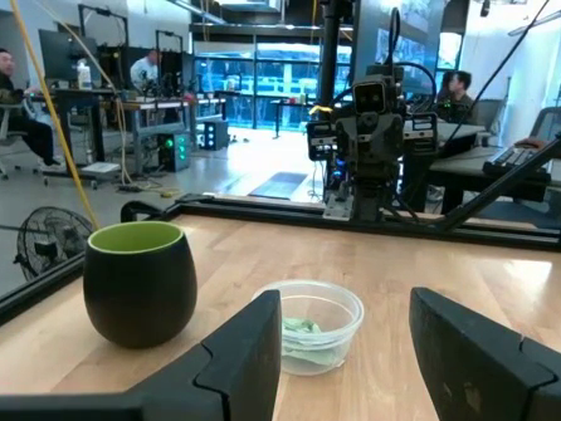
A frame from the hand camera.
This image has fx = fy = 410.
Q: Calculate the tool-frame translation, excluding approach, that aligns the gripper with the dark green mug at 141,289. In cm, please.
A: Left 15.4 cm and down 11.5 cm
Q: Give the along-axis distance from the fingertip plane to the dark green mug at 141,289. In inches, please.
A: 8.7 in
